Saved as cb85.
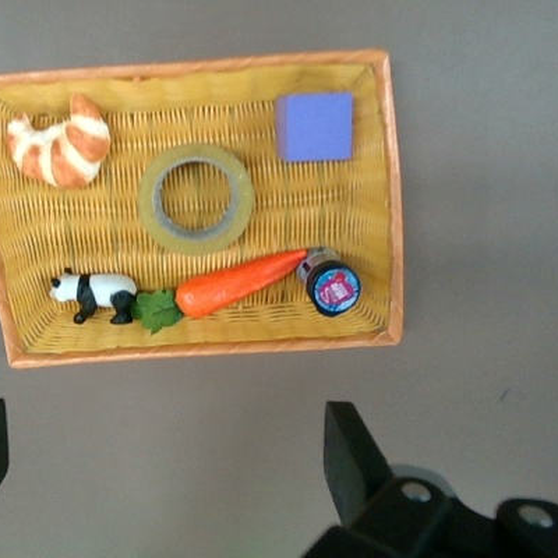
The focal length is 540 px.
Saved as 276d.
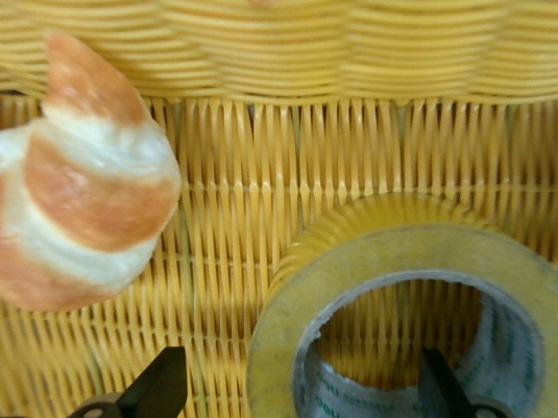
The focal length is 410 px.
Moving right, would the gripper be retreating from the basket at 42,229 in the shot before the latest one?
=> yes
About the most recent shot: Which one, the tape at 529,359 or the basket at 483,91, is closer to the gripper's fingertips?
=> tape
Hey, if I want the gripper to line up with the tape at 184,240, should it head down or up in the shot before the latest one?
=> up
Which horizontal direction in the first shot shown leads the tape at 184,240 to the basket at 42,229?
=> left
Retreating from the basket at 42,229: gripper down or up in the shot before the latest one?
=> down
